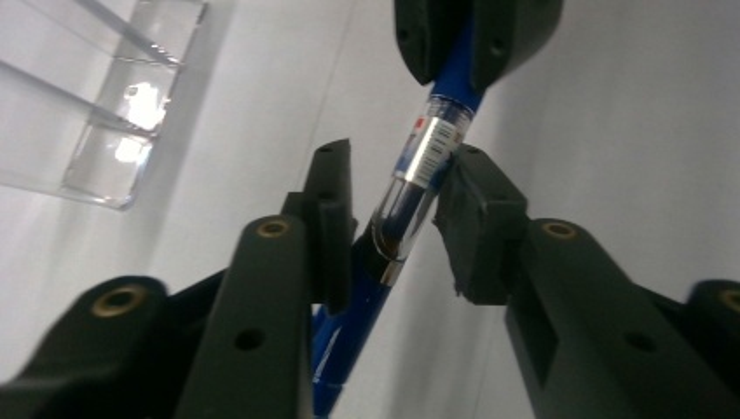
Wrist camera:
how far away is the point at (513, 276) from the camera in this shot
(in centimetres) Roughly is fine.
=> 7 cm or so.
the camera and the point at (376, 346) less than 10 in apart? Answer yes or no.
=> Yes
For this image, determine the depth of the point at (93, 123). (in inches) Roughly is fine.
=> Somewhere near 9 in.
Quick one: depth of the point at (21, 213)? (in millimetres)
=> Roughly 223 mm.
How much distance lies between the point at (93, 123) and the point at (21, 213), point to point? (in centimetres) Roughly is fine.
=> I get 7 cm.
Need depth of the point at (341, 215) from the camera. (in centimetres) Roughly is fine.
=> About 7 cm from the camera.
